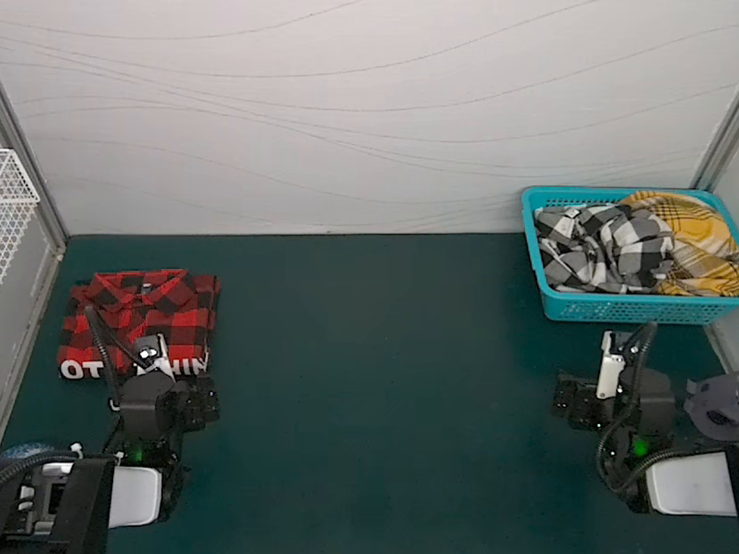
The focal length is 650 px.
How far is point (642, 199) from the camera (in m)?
1.161
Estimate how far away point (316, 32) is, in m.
0.963
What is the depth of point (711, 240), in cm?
108.0
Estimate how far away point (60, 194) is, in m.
1.206
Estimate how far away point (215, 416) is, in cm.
90.7
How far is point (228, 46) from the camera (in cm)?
98.2
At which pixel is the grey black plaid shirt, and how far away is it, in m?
(618, 248), 1.091 m
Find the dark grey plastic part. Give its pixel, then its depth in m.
(721, 390), 0.979 m
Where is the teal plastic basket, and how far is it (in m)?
(652, 255), 1.044 m
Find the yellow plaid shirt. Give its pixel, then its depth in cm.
(706, 259), 106.9 cm
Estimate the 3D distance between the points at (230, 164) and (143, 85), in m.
0.188
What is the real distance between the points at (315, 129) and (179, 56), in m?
0.242
